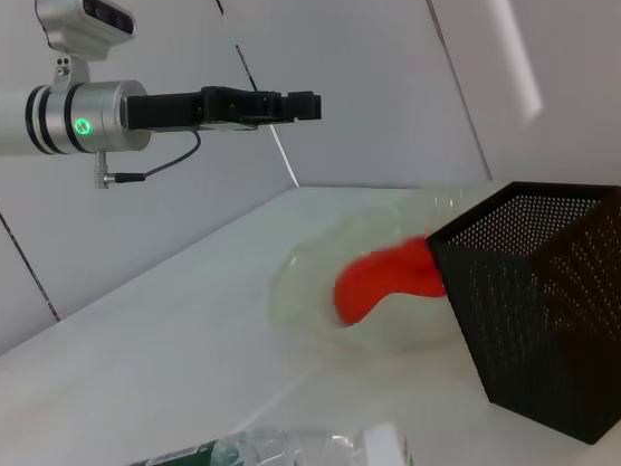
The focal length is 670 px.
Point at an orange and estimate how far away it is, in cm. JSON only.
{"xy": [382, 278], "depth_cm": 52.2}
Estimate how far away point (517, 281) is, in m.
0.325
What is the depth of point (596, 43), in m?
0.550
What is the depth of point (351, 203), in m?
0.884
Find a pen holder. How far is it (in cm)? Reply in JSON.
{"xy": [542, 321], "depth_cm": 32.6}
